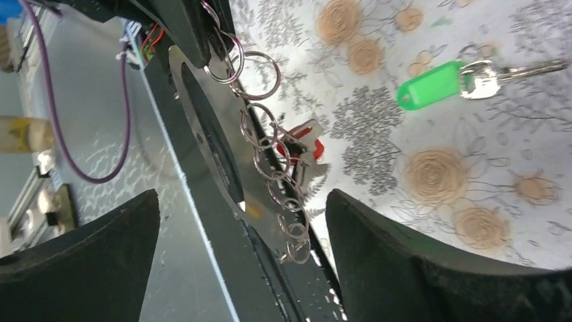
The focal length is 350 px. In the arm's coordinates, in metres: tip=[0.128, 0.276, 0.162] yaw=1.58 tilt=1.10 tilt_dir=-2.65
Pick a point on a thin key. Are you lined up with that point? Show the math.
Thin key: pixel (479, 72)
Spot straight below the gripper: (381, 180)
Offset right in the image ≈ 0.066 m
Offset up in the image ≈ 0.071 m
Image right, in the arm's axes = (cos(yaw), sin(yaw)) = (cos(1.58), sin(1.58)) = (-0.009, 1.000)
Image up, in the arm's axes = (-sin(yaw), cos(yaw)) = (-1.000, -0.009)
Move = offset right × image right + offset up × image up = 0.066 × (-0.009, 1.000) + 0.071 × (-1.000, -0.009) = (-0.072, 0.065) m
Target = tip + move = (0.128, 0.276) + (-0.072, 0.065) = (0.056, 0.341) m
Length of the move = √((-0.072)² + 0.065²) = 0.097 m
Lined up (within 0.02 m)? 0.097 ≥ 0.02, so no
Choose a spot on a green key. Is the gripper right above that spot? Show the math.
Green key: pixel (434, 85)
Spot straight below the gripper: (381, 180)
Offset right in the image ≈ 0.040 m
Offset up in the image ≈ 0.067 m
Image right, in the arm's axes = (cos(yaw), sin(yaw)) = (cos(1.58), sin(1.58)) = (-0.009, 1.000)
Image up, in the arm's axes = (-sin(yaw), cos(yaw)) = (-1.000, -0.009)
Move = offset right × image right + offset up × image up = 0.040 × (-0.009, 1.000) + 0.067 × (-1.000, -0.009) = (-0.067, 0.039) m
Target = tip + move = (0.128, 0.276) + (-0.067, 0.039) = (0.061, 0.315) m
Length of the move = √((-0.067)² + 0.039²) = 0.078 m
Lined up (within 0.02 m)? 0.078 ≥ 0.02, so no
